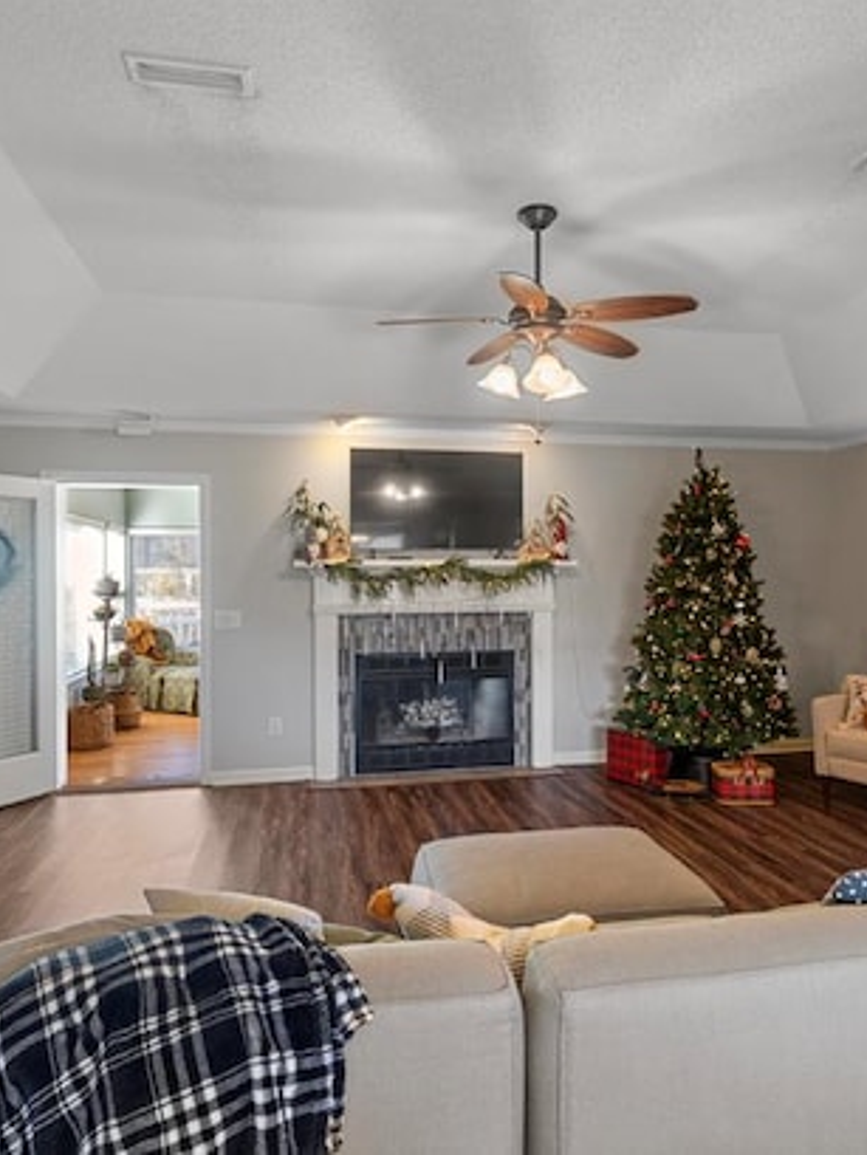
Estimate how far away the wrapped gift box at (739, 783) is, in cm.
538.7
